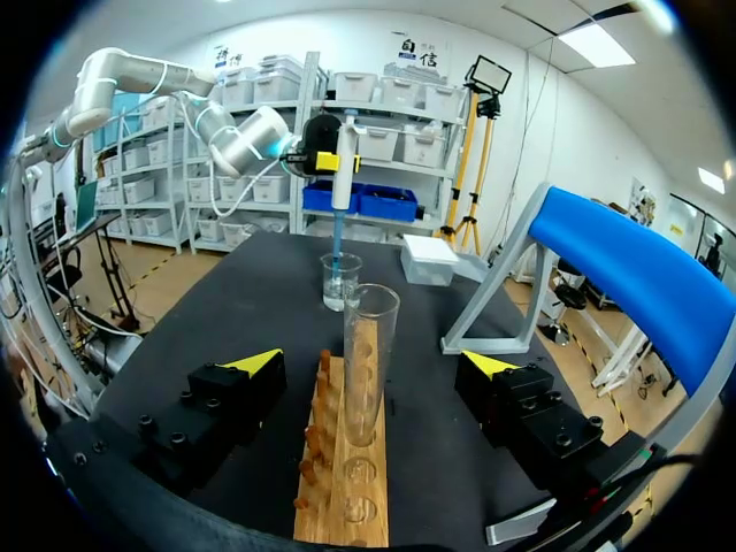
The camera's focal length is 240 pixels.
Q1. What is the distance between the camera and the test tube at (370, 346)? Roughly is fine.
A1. 0.1 m

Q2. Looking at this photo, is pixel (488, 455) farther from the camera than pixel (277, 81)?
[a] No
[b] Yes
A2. a

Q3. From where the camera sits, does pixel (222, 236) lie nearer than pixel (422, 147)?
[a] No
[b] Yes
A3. a

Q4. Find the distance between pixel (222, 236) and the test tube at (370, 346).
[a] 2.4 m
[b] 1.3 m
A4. a

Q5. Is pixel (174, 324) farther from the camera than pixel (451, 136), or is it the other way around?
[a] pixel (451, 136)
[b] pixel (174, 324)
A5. a

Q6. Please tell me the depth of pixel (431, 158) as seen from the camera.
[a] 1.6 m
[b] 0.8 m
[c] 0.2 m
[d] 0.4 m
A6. a

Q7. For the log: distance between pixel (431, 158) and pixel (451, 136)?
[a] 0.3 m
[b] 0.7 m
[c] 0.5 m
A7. c

